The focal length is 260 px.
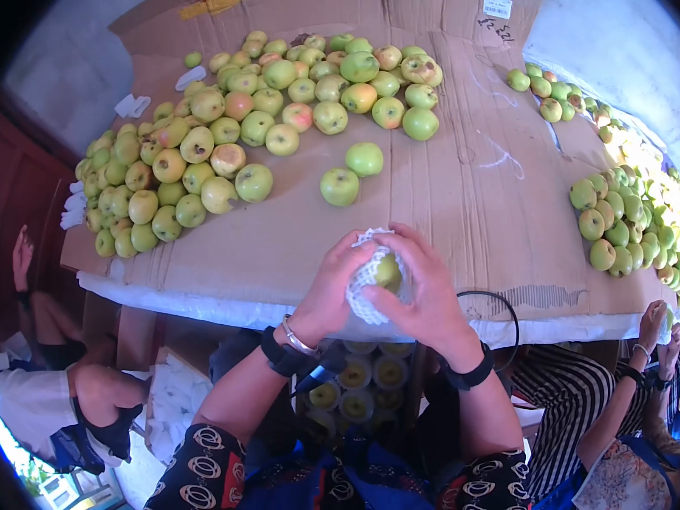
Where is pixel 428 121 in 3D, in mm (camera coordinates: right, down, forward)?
(150, -232, 389)

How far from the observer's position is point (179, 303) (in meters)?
0.383

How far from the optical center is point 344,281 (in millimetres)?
250

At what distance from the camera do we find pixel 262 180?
38.3 cm

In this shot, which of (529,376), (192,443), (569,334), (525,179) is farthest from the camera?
(529,376)

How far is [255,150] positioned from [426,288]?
1.274 ft

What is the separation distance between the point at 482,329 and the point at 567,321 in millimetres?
190

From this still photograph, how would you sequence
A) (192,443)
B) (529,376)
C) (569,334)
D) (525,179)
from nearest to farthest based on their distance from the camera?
1. (192,443)
2. (569,334)
3. (525,179)
4. (529,376)

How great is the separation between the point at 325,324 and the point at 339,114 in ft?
1.112

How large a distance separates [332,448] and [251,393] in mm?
232

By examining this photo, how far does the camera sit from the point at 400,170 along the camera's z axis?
1.370ft

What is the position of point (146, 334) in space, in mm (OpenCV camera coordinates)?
(-625, 247, 638)

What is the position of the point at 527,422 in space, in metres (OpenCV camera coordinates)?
(0.644, 0.578, 0.585)

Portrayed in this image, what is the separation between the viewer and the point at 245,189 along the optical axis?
0.377 meters

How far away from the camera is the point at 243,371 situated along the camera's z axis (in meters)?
0.258

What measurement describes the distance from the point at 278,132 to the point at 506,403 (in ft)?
1.671

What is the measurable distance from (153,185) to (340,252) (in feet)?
1.264

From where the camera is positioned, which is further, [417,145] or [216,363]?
[417,145]

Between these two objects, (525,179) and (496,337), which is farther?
(525,179)

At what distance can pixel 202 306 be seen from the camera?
383mm

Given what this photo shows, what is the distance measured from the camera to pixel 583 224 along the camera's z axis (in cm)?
34.3

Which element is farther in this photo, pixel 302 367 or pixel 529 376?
pixel 529 376

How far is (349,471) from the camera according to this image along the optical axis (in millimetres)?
219
